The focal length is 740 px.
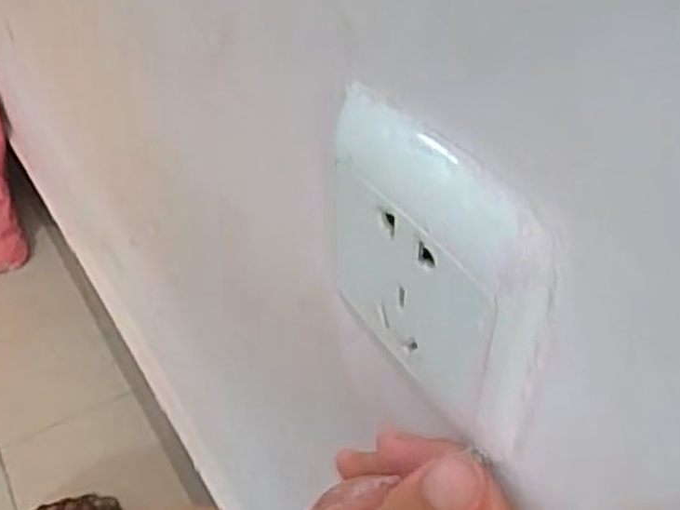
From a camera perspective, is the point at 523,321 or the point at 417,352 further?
the point at 417,352

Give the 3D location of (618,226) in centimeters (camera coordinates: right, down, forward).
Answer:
(20.7, -2.1, 55.5)

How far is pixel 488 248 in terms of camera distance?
17.1 cm

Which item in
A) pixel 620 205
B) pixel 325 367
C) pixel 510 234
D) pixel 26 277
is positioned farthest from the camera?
pixel 26 277

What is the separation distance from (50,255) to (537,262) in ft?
3.22

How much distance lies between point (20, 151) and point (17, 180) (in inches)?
1.89

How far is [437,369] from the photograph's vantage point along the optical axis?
20.9cm

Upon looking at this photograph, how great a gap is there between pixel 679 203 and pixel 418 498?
418mm

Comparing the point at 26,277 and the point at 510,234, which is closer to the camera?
the point at 510,234

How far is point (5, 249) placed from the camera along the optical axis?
1.01m

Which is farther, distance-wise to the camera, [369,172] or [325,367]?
[325,367]

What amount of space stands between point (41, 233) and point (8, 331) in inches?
8.09

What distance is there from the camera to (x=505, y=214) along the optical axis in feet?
0.55

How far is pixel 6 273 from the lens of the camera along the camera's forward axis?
39.67 inches

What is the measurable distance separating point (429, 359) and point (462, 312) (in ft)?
0.10

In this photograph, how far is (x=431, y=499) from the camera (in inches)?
7.73

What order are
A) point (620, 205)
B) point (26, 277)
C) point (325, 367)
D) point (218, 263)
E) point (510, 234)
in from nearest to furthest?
point (510, 234), point (325, 367), point (218, 263), point (620, 205), point (26, 277)

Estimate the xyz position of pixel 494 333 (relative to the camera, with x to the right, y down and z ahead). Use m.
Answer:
(0.037, 0.019, 0.176)

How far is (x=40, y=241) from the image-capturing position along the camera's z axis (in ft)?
3.52

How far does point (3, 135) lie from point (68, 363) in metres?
0.37

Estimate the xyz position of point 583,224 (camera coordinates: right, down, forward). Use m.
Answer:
(0.185, -0.023, 0.566)

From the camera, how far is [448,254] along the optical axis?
18.3cm

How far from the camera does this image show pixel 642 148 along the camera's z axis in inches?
21.00
